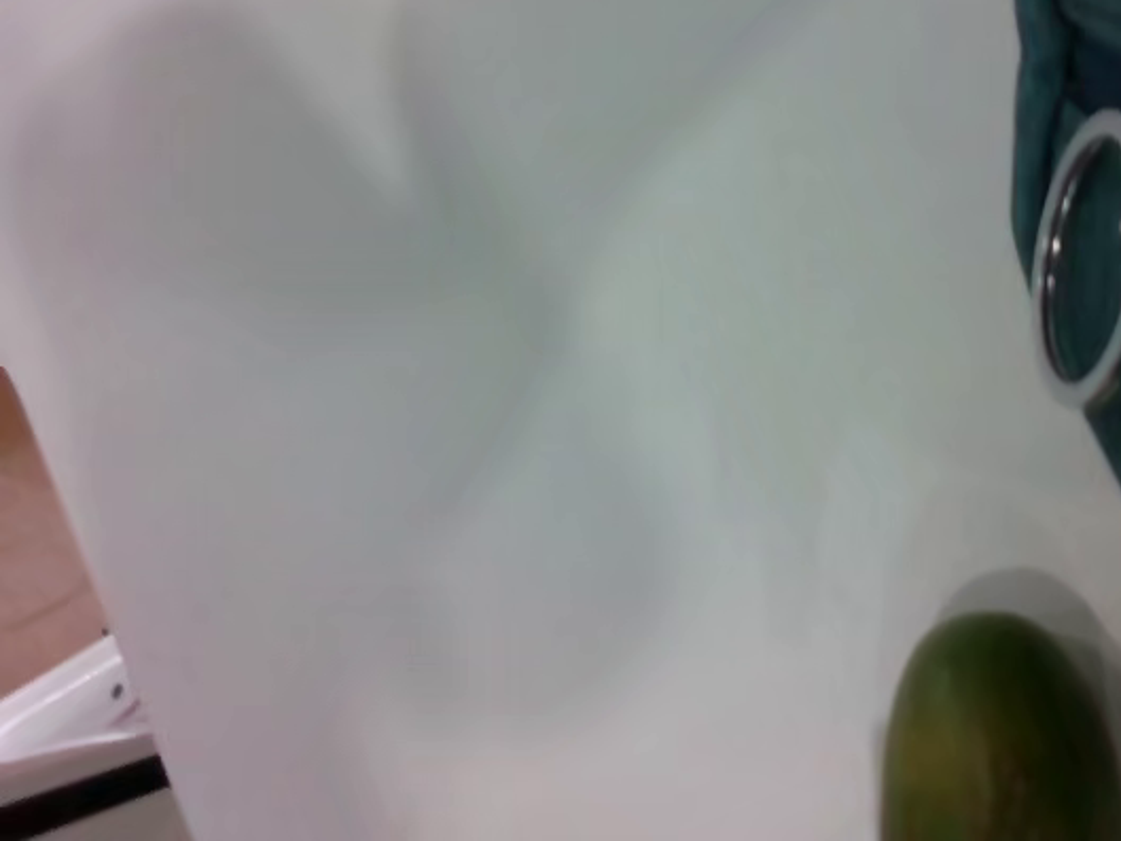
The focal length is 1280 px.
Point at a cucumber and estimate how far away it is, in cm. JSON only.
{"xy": [1001, 755], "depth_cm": 22.6}
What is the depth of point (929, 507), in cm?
26.5
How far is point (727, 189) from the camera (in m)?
0.271
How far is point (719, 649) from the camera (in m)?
0.280
